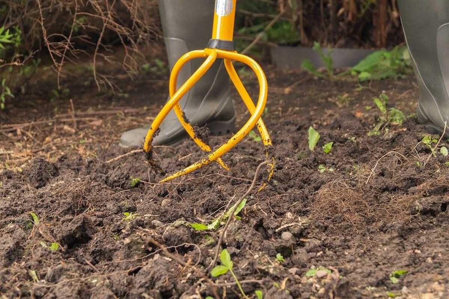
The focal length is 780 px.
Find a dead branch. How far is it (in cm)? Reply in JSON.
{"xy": [232, 213], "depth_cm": 122.3}
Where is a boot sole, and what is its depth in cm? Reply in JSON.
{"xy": [213, 129], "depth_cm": 178.0}
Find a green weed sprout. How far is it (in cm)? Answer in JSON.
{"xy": [384, 64], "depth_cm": 227.7}
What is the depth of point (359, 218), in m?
1.314
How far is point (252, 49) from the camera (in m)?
2.790
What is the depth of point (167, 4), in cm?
166.8
